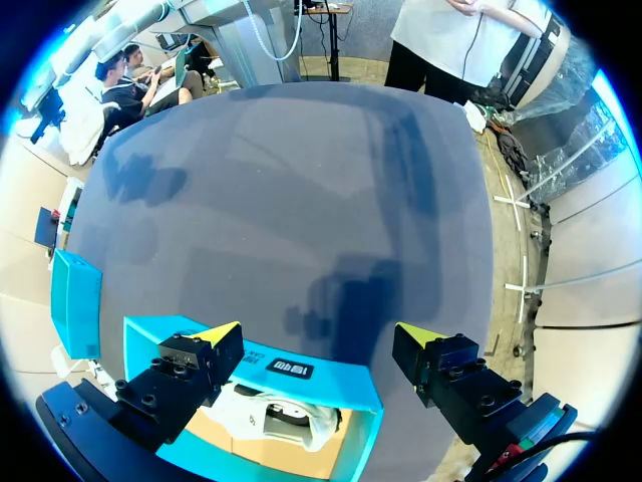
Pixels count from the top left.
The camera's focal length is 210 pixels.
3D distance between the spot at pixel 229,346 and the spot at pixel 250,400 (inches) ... 7.7
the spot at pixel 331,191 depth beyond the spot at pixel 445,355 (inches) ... 12.1
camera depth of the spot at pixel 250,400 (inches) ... 8.2
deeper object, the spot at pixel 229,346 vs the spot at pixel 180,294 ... spot at pixel 180,294
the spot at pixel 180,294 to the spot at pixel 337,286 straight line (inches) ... 12.3
